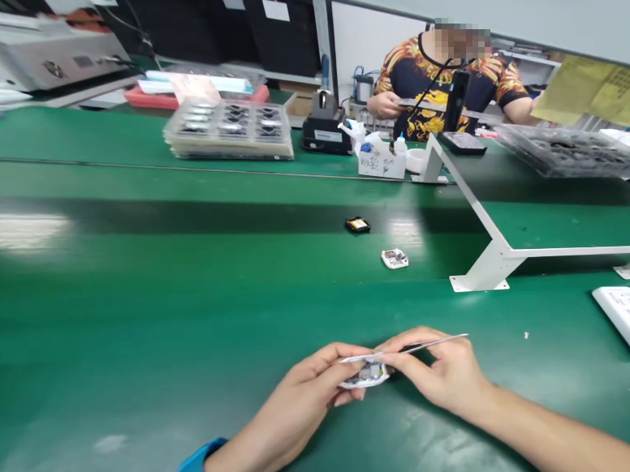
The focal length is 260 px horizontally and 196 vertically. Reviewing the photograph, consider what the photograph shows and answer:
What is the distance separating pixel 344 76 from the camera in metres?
2.38

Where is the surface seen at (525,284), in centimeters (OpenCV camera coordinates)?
(34.0, 10.7, 34.1)

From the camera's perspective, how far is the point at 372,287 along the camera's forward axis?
15.36 inches

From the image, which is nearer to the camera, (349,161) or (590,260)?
(590,260)

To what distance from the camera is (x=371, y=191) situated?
638 mm

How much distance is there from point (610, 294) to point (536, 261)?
135mm

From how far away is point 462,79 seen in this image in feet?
1.58

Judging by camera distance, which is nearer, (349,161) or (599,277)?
(599,277)

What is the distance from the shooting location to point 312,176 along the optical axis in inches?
27.03

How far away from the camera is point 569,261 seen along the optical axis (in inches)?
13.47

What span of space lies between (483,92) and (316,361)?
1185 millimetres

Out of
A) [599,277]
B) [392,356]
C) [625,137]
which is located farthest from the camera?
[625,137]

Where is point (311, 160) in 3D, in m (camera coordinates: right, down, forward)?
(-0.002, -0.255, 0.742)

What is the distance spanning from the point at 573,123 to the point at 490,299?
22.88 inches

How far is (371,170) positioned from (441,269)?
39.3cm

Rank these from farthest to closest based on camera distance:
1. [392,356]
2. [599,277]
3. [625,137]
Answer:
[625,137] → [599,277] → [392,356]

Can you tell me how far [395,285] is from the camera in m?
0.38

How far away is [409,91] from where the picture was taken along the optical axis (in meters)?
0.94

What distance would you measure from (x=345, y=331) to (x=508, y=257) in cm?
25.1

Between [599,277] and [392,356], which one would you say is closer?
[392,356]

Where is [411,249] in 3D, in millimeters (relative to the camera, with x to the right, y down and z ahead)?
(164, 31, 446)

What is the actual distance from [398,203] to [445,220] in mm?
126

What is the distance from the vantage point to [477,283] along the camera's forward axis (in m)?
0.32
